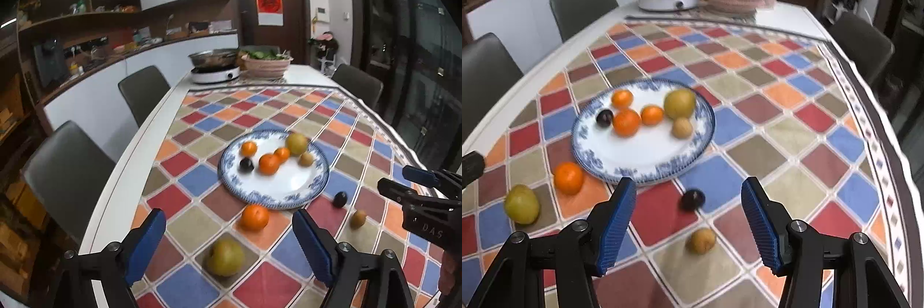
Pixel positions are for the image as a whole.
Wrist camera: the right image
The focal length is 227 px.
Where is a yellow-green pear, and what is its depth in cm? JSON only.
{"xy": [522, 204], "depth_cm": 19.2}
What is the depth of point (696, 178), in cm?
27.4
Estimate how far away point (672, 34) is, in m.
0.607
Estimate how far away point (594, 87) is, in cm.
42.0
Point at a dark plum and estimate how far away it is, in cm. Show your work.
Pixel: (693, 199)
Endpoints: (679, 200), (705, 200)
Size in the image = 705 − 679 = 26 px
True size ≈ 2.8 cm
Distance = focal length × true size / size in the image = 227 × 2.8 / 26 = 24.4 cm
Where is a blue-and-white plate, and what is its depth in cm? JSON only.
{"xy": [648, 158], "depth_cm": 29.3}
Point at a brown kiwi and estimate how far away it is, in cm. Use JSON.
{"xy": [701, 241], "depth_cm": 19.5}
